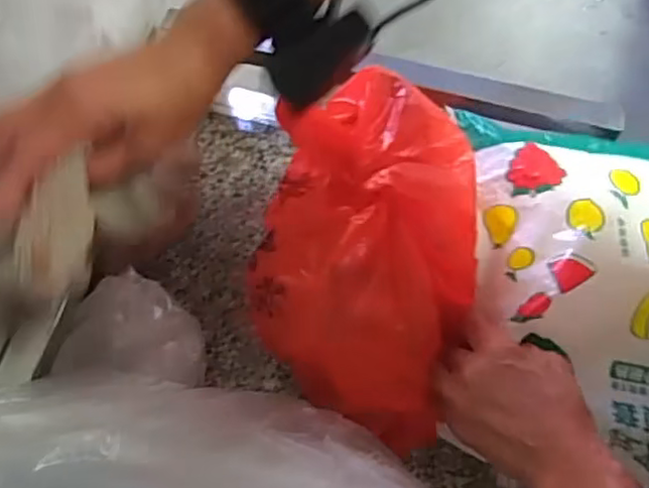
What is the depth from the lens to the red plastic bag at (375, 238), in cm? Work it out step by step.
Opposite edges: (395, 73), (335, 411)
Real size across the view ≈ 23.3 cm
Size in the image = sqrt((395 - 335)^2 + (411 - 73)^2) = 343 px
Focal length ≈ 660 px
Distance from the camera = focal length * real size / size in the image = 660 * 23.3 / 343 = 44.8 cm
